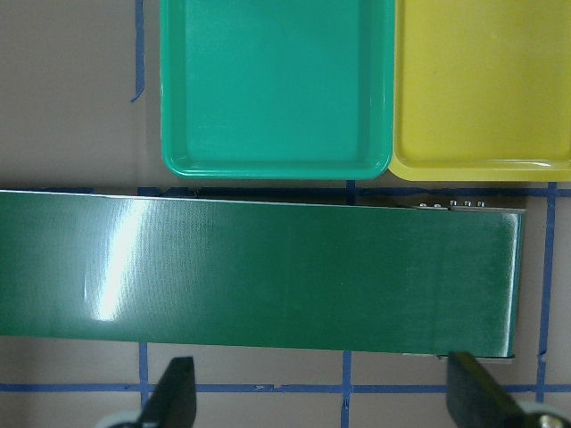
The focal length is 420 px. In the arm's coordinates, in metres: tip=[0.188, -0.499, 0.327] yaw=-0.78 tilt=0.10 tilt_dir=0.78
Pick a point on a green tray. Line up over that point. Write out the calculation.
Green tray: at (278, 85)
Going straight down, the gripper lands at: (300, 269)
Gap right in the image ≈ -0.019 m
Gap up in the image ≈ 0.202 m
Image right, in the arm's axes = (cos(yaw), sin(yaw)) = (cos(-0.78), sin(-0.78)) = (0.711, -0.703)
Image up, in the arm's axes = (-sin(yaw), cos(yaw)) = (0.703, 0.711)
Move = gap right * image right + gap up * image up = -0.019 * (0.711, -0.703) + 0.202 * (0.703, 0.711) = (0.128, 0.157) m
New position = tip + move = (0.188, -0.499) + (0.128, 0.157) = (0.316, -0.342) m
Distance to move = sqrt(0.128^2 + 0.157^2) = 0.203 m
Lined up to begin with (within 0.02 m)? 0.203 >= 0.02, so no
